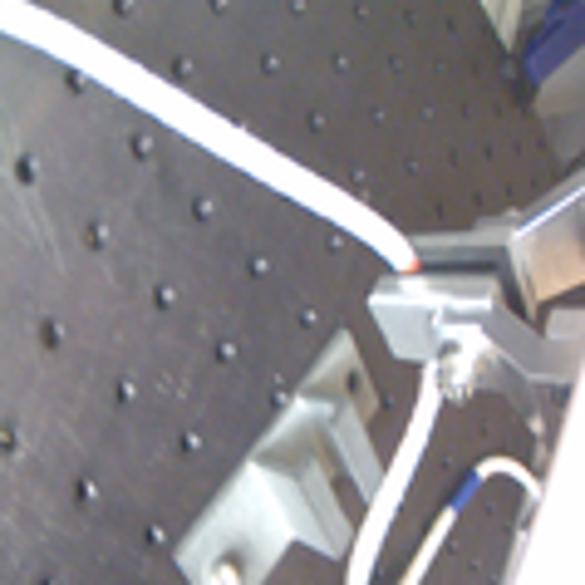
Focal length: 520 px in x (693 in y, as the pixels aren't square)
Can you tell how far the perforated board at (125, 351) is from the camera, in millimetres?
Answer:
145 mm
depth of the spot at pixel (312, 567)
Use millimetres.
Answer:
184 mm
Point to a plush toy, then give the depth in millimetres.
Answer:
not in view
